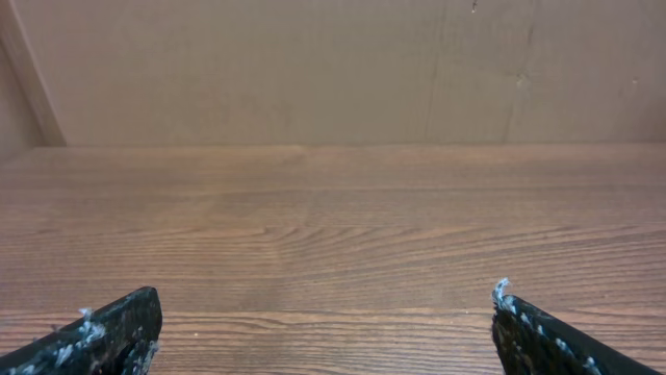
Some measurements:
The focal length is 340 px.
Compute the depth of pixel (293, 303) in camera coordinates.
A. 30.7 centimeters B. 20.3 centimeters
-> A
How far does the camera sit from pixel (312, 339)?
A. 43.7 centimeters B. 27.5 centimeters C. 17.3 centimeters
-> B
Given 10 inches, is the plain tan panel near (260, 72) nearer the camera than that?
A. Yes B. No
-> B
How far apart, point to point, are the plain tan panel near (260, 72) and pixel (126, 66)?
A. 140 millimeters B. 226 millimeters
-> B
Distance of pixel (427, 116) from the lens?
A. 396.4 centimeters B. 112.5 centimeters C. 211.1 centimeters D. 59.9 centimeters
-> D
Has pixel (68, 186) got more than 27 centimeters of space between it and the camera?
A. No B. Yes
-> B
